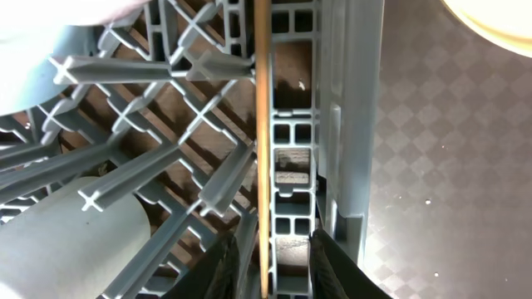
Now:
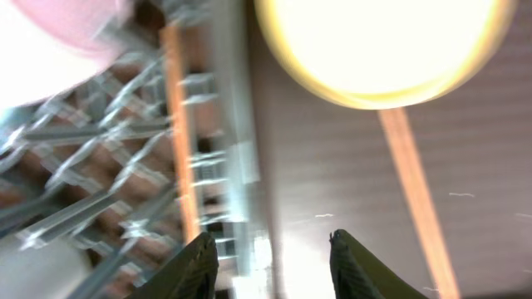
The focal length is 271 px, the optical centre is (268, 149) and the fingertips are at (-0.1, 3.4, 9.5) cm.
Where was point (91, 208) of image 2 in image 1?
[157, 164]
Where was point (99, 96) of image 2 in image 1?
[170, 25]
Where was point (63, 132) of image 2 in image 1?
[130, 66]
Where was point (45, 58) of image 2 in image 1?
out of view
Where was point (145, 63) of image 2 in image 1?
out of view
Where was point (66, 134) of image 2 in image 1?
[133, 70]
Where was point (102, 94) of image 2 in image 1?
[174, 22]
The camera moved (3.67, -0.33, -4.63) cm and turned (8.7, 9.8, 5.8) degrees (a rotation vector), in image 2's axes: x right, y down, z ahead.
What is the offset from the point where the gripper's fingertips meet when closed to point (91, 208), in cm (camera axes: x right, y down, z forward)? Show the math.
In image 1: (157, 164)
Lens distortion: small, but the point shifts too little to triangulate reliably
Depth ≈ 18.5 cm
Right of the camera = (x − centre x) × depth ÷ focal length = (91 − 268) × 18.5 ÷ 271 = -12.1 cm
Down from the camera = (y − centre y) × depth ÷ focal length = (208 − 149) × 18.5 ÷ 271 = 4.0 cm
Offset = (right, down, depth) − fingertips = (-12.1, 4.0, 18.5) − (-0.1, 3.4, 9.5) = (-12.0, 0.6, 9.0) cm
Would closing now pinch that exact spot? no
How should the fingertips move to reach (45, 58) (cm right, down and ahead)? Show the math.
In image 1: out of view, so can't triangulate
Depth ≈ 12.6 cm
Right of the camera = (x − centre x) × depth ÷ focal length = (45 − 268) × 12.6 ÷ 271 = -10.4 cm
Down from the camera = (y − centre y) × depth ÷ focal length = (58 − 149) × 12.6 ÷ 271 = -4.2 cm
Offset = (right, down, depth) − fingertips = (-10.4, -4.2, 12.6) − (-0.1, 3.4, 9.5) = (-10.3, -7.6, 3.1) cm
Would closing now pinch that exact spot? no
